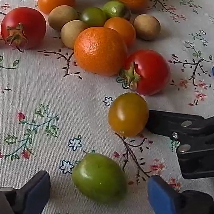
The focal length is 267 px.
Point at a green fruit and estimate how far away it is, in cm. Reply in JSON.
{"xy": [100, 177], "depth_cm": 14.6}
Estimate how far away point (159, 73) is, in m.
0.202
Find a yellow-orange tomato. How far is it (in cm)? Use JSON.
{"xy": [128, 114], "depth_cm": 17.8}
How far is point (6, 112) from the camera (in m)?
0.184
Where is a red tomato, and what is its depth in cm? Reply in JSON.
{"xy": [148, 71], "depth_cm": 19.9}
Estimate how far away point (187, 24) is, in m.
0.290
